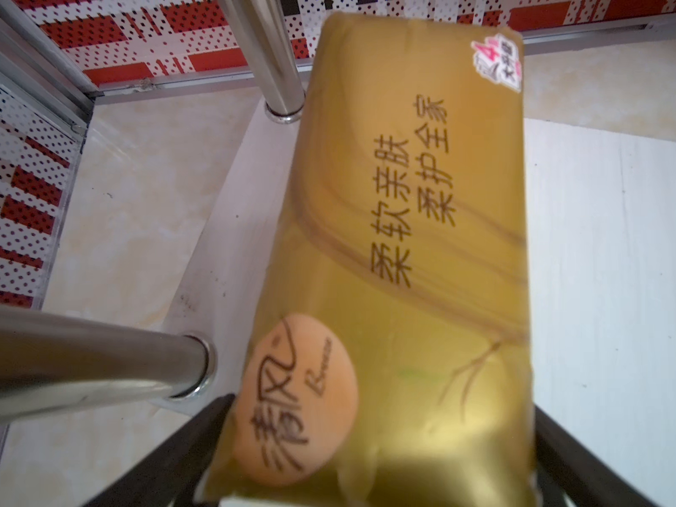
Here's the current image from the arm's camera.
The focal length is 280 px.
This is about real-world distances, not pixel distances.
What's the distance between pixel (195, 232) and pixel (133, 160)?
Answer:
About 0.100 meters.
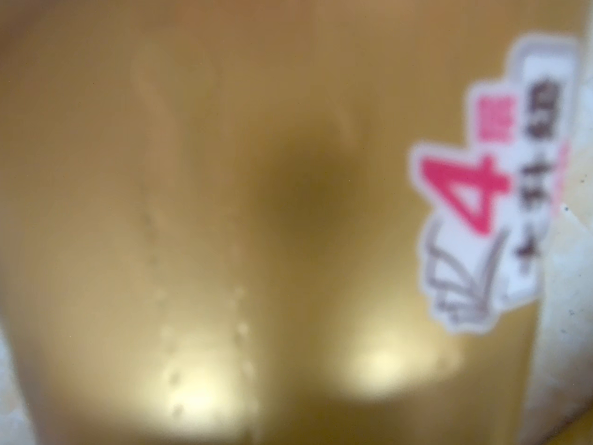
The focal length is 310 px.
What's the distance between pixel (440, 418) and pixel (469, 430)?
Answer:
About 0.044 meters.
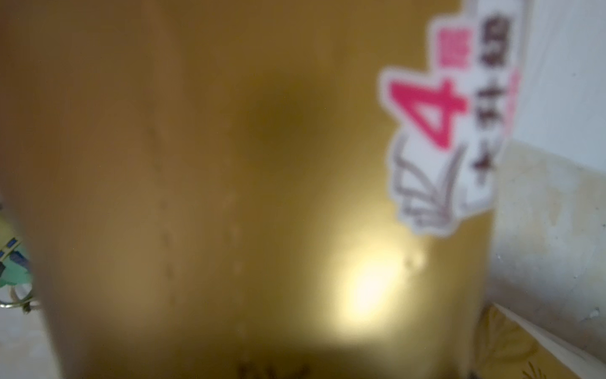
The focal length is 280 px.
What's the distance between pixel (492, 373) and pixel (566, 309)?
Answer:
About 0.077 meters.
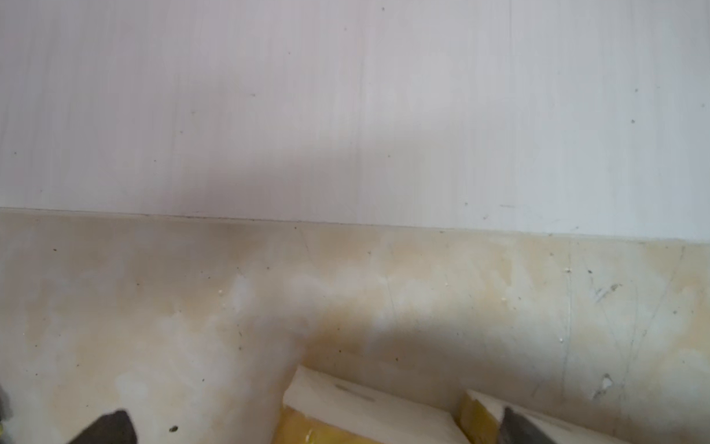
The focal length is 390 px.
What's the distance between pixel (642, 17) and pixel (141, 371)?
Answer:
About 0.298 meters.
